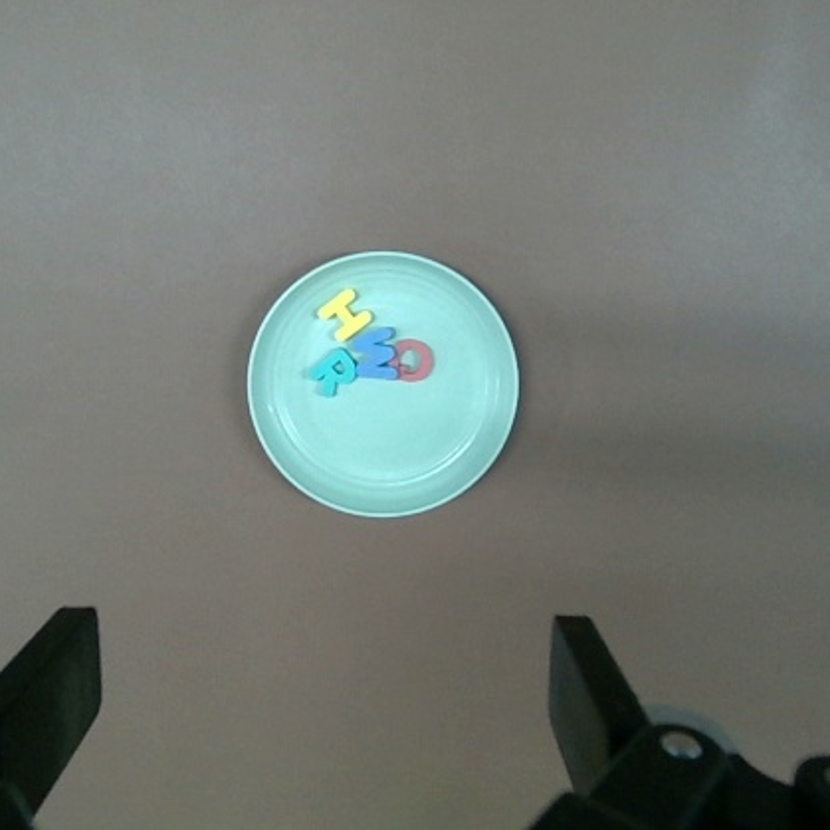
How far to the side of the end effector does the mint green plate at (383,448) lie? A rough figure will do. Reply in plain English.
From here, 16 mm right.
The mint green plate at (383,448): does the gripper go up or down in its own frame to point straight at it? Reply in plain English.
Go down.
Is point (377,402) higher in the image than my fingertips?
Yes.
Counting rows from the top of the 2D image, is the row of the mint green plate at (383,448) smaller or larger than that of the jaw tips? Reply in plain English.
The row number is smaller for the mint green plate at (383,448).
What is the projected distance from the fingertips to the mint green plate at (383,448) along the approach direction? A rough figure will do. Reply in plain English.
428 mm in the pointing direction.
